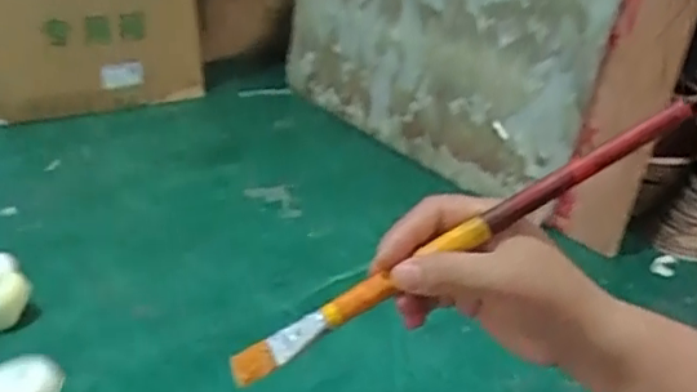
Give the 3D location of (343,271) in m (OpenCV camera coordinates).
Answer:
(-0.009, 0.150, 1.447)

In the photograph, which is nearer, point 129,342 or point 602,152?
point 602,152

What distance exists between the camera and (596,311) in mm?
382

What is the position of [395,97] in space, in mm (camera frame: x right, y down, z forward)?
(132, -277, 2053)

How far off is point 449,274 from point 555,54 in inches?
49.08

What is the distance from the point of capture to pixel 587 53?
1.466m

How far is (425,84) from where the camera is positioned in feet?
6.220

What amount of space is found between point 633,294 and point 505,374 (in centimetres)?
44.6

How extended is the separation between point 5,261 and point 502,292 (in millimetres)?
1098

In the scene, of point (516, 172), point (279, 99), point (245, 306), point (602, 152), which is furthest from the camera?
point (279, 99)

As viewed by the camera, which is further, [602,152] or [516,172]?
[516,172]

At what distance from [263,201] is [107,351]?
61.3 cm

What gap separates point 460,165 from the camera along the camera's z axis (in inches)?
71.47

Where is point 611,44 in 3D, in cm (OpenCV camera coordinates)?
(51.0, -29.4, 142.8)

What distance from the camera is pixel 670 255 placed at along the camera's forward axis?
1.450 meters

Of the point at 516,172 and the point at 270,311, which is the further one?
the point at 516,172

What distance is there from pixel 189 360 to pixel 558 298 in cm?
95.2

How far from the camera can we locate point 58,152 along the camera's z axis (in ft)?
6.156

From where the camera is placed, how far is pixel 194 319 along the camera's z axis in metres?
1.332

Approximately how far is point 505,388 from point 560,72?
705 millimetres

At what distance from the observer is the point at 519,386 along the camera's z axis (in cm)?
111.4

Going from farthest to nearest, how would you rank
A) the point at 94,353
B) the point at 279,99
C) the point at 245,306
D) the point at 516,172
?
the point at 279,99 > the point at 516,172 > the point at 245,306 > the point at 94,353

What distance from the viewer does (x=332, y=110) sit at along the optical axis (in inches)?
96.55
